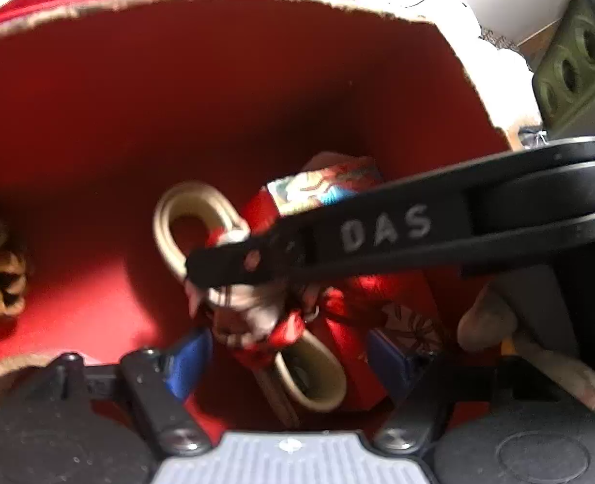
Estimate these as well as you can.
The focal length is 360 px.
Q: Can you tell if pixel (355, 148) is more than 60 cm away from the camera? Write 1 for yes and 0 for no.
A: 0
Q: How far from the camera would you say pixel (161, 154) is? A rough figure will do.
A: 18 cm
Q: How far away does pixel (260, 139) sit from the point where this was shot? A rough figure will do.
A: 23 cm
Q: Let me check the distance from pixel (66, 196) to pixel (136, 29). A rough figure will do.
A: 12 cm
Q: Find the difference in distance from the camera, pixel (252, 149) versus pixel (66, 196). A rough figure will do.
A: 6 cm
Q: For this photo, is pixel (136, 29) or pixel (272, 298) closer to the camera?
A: pixel (136, 29)
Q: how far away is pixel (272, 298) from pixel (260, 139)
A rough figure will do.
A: 12 cm
